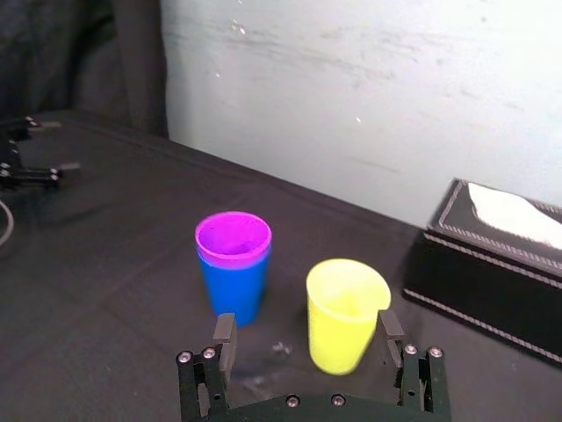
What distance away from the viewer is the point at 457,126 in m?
0.630

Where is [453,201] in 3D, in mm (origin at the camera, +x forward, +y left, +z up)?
(358, -176, 15)

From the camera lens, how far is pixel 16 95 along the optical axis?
2.352 ft

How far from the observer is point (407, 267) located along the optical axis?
412 mm

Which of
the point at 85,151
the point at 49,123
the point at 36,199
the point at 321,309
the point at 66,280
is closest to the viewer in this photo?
the point at 321,309

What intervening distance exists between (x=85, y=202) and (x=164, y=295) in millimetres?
231

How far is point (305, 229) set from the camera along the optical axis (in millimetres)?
464

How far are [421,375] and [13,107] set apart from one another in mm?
905

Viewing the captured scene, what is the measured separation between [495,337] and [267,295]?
0.739ft

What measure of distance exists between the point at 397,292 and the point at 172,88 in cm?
89.9

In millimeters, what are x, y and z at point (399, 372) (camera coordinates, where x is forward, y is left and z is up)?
(148, -50, -67)

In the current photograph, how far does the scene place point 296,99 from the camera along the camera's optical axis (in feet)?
2.608

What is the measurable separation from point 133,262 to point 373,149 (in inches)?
21.31

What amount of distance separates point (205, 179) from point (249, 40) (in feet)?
1.380

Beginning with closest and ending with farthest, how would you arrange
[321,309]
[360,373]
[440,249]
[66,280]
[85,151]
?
[321,309], [360,373], [440,249], [66,280], [85,151]

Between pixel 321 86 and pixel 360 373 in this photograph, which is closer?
pixel 360 373

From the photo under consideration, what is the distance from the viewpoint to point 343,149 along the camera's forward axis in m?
0.782

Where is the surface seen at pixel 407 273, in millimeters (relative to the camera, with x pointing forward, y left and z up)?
(403, -143, -67)

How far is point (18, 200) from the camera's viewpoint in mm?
480

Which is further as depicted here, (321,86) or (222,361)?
(321,86)

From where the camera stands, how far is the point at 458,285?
0.326 m

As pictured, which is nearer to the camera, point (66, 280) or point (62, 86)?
point (66, 280)

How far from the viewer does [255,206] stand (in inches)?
19.97
